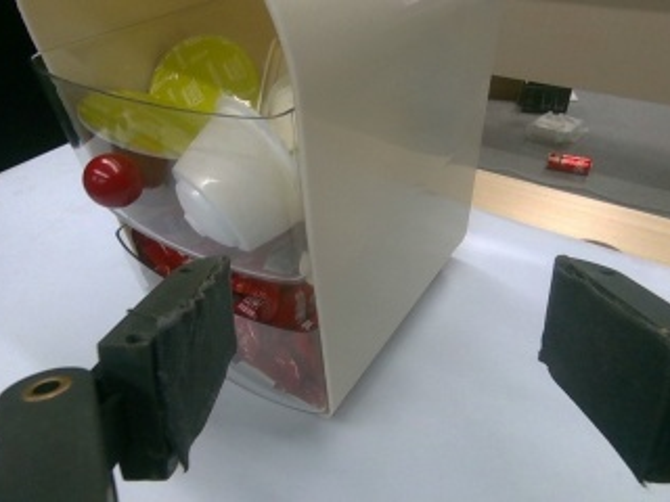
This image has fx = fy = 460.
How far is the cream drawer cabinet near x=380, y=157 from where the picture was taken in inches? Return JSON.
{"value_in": 6.3}
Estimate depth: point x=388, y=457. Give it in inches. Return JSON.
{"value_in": 8.3}
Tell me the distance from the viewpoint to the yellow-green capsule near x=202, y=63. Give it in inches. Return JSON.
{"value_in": 8.3}
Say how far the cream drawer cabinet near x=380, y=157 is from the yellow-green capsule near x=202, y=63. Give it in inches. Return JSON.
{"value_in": 4.2}
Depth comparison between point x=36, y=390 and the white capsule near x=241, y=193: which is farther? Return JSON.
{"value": "white capsule near x=241, y=193"}
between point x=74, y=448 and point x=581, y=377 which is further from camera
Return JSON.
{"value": "point x=581, y=377"}
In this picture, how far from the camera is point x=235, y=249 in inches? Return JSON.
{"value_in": 6.2}
